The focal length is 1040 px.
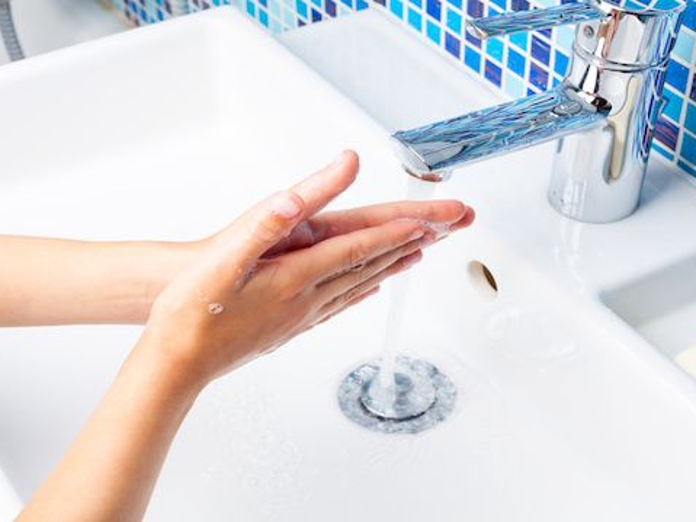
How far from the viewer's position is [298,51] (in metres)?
0.97

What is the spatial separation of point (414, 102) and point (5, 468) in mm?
447

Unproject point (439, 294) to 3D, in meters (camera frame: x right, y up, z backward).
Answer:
(0.07, -0.03, -0.78)

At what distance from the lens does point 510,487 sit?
26.1 inches

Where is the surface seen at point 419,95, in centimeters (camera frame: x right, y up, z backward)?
(6, 14, -89)

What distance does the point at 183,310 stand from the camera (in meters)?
0.57

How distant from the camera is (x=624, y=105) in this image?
66cm

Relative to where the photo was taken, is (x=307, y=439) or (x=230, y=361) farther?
(x=307, y=439)

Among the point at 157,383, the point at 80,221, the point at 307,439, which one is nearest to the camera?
the point at 157,383

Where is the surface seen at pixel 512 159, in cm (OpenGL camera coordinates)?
(13, 8, -80)

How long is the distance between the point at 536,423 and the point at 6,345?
382mm

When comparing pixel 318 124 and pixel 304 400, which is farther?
pixel 318 124

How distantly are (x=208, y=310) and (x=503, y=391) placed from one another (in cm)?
25

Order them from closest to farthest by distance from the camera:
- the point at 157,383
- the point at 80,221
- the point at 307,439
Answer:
the point at 157,383
the point at 307,439
the point at 80,221

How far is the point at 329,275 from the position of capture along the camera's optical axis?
1.96ft

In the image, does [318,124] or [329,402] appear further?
[318,124]

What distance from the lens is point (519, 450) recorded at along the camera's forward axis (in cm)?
69

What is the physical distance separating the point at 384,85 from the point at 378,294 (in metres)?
0.21

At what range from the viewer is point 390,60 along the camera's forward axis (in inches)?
36.7

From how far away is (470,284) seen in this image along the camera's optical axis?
749 mm

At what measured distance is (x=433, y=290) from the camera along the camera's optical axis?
30.9 inches

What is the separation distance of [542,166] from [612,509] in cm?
27

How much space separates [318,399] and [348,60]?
0.36m
